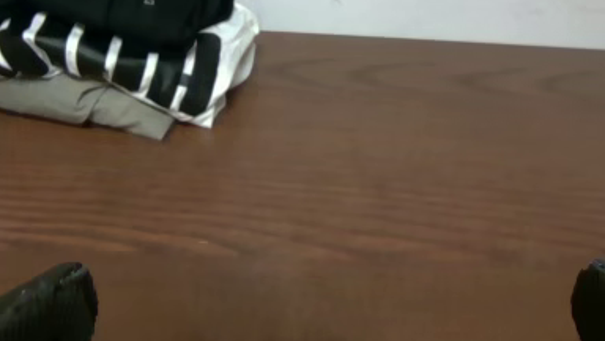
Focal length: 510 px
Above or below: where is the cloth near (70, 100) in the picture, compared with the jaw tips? Above.
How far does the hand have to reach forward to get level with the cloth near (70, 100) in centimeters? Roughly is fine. About 29 cm.
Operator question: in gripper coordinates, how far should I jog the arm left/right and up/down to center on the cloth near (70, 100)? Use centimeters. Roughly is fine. 21 cm left / 10 cm down.
